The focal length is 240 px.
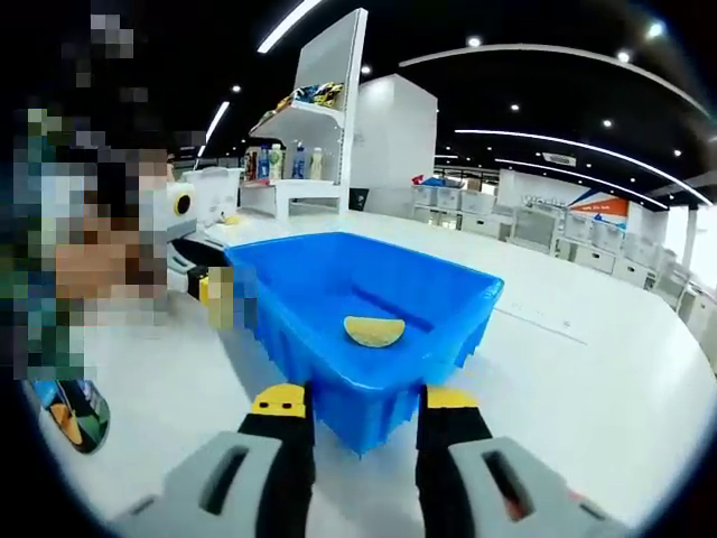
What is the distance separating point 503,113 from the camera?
3.12 m

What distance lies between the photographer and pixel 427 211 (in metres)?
2.49

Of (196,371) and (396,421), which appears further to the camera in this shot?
(196,371)

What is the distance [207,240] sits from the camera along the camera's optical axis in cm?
24.6

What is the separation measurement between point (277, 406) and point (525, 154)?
671.6 cm

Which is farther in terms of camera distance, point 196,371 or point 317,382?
point 196,371

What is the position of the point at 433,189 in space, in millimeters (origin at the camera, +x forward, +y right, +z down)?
(2407, 676, -880)

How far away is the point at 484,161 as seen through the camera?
5158mm

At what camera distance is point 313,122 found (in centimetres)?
100.4

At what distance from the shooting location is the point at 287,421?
0.222 feet

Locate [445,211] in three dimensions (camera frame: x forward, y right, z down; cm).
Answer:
(235.4, 78.5, -62.8)

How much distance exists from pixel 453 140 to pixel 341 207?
507.0cm

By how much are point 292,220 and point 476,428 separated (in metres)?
0.95

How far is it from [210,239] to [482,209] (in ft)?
7.76

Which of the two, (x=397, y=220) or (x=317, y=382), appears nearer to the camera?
(x=317, y=382)

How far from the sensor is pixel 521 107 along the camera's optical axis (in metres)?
2.64

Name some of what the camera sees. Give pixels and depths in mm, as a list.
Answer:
- blue box (370, 319): 221 mm

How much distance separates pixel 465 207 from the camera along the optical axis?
2221mm
